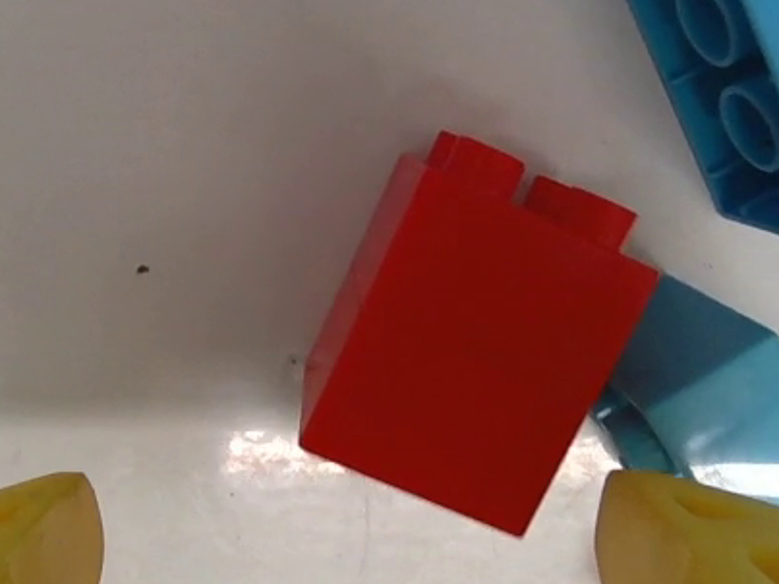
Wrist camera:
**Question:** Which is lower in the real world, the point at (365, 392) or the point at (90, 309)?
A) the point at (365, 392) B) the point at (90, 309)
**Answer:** B

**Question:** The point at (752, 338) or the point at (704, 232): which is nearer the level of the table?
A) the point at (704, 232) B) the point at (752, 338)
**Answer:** A

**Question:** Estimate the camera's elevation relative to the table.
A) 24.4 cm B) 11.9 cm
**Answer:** B

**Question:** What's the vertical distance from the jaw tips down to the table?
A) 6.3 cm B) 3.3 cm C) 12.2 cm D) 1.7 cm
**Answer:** B

